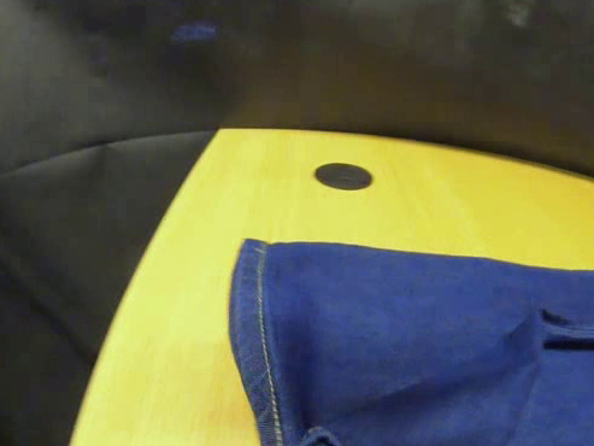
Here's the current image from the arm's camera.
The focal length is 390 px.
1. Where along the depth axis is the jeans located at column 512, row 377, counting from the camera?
It's roughly 15 centimeters from the lens.
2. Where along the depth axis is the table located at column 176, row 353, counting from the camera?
It's roughly 18 centimeters from the lens.
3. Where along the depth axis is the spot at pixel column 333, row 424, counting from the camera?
It's roughly 13 centimeters from the lens.
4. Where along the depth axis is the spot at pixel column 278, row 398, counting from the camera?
It's roughly 14 centimeters from the lens.
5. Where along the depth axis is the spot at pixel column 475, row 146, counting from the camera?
It's roughly 46 centimeters from the lens.
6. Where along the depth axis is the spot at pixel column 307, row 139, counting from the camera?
It's roughly 45 centimeters from the lens.
